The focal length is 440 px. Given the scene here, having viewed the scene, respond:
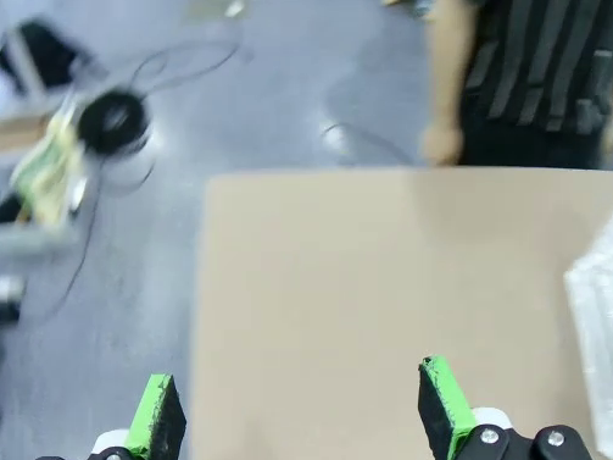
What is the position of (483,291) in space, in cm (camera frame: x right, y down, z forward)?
(21.5, 7.1, 50.1)

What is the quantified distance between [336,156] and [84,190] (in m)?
1.136

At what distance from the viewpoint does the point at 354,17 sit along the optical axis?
7.883ft

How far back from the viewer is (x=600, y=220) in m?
0.551

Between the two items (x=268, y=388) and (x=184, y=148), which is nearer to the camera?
(x=268, y=388)

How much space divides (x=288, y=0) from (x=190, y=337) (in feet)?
6.891

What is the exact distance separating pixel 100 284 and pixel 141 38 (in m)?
1.603

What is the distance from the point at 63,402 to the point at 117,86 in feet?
5.359

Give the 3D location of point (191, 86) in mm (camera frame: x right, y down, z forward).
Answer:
(-585, -740, 2130)

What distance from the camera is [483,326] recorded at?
0.478 metres

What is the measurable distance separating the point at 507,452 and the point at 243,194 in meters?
0.517

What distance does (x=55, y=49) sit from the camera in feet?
7.030

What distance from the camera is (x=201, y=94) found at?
2.090 meters

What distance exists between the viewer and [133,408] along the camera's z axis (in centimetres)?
135.5

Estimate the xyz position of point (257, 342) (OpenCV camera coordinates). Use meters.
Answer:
(-0.055, 0.124, 0.476)

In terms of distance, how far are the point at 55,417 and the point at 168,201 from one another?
0.969m

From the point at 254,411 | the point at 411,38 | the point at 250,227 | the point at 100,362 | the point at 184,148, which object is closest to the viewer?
the point at 254,411

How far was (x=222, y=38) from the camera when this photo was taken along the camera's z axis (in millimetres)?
2330

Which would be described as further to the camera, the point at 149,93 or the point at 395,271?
the point at 149,93

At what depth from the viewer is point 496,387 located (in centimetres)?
43.9

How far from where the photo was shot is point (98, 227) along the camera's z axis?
173.6 centimetres

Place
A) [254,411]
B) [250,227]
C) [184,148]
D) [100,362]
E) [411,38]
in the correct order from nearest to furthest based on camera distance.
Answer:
[254,411], [250,227], [100,362], [184,148], [411,38]

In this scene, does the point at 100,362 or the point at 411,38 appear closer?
the point at 100,362
